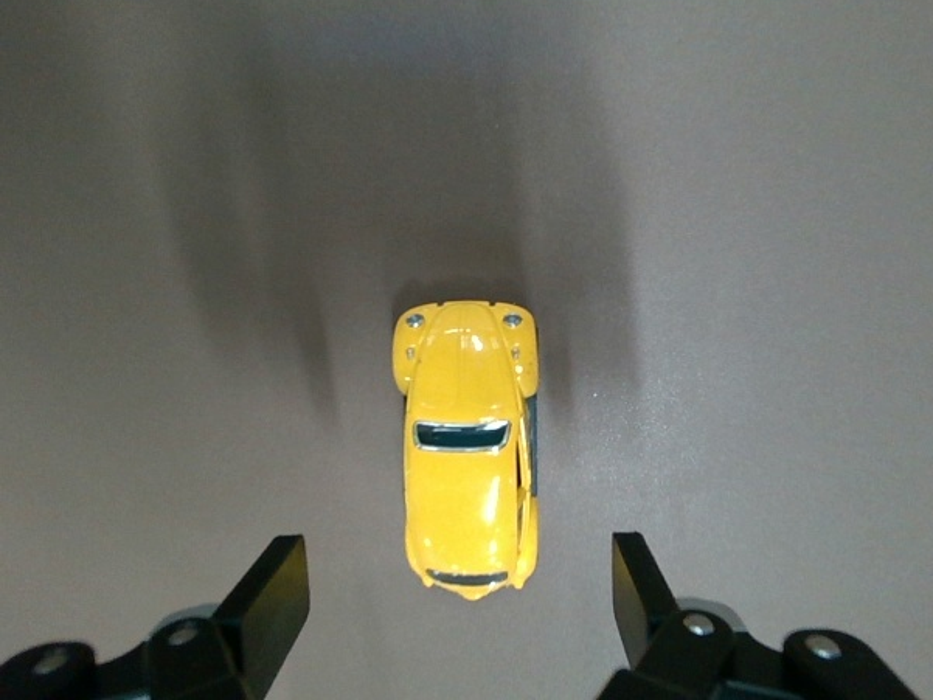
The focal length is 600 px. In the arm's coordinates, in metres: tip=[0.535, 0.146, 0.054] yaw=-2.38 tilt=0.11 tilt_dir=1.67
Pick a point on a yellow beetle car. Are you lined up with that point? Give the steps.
Yellow beetle car: at (463, 354)
Where the gripper would land: (463, 538)
Error right in the picture ~ -0.001 m
Error up in the picture ~ 0.052 m
Picture right, in the arm's axes = (cos(yaw), sin(yaw)) = (cos(-2.38), sin(-2.38)) = (-0.724, -0.690)
Picture up, in the arm's axes = (-sin(yaw), cos(yaw)) = (0.690, -0.724)
Move = error right * picture right + error up * picture up = -0.001 * (-0.724, -0.690) + 0.052 * (0.690, -0.724) = (0.037, -0.037) m
Goal = tip + move = (0.535, 0.146) + (0.037, -0.037) = (0.572, 0.109) m
Length of the move = sqrt(0.037**2 + (-0.037)**2) = 0.052 m
Lined up (within 0.02 m)? 0.052 >= 0.02, so no
